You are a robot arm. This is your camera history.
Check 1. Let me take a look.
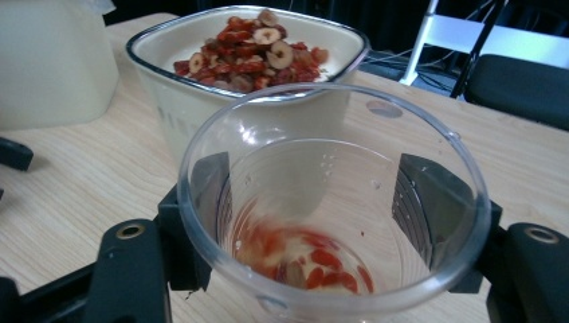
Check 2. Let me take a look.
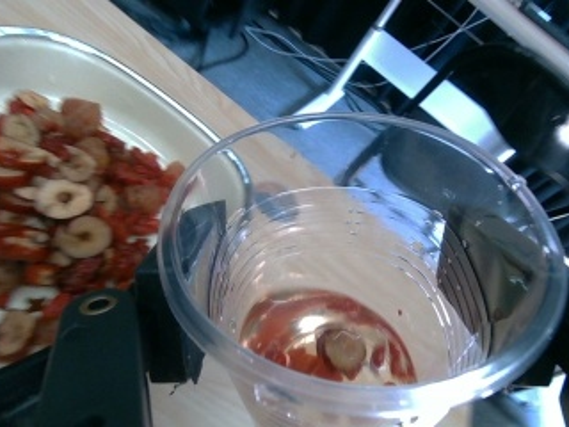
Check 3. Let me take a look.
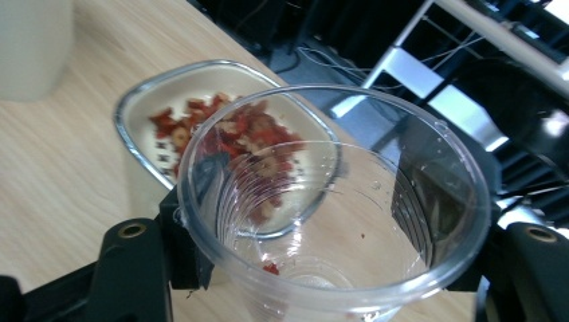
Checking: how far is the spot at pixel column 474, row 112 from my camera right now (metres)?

About 1.542 m.

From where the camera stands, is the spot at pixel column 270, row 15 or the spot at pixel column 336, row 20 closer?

The spot at pixel column 270, row 15.

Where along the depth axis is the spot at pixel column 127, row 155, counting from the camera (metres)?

About 0.167 m.

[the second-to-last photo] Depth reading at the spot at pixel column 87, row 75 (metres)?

About 0.189 m.

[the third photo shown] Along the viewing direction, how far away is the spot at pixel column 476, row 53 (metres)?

About 1.596 m.

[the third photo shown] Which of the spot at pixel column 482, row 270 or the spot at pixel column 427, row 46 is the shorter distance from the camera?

The spot at pixel column 482, row 270.

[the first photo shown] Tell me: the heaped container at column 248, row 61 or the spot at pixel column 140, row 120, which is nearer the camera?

The heaped container at column 248, row 61.

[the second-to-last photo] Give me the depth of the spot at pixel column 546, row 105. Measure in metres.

About 0.729 m.

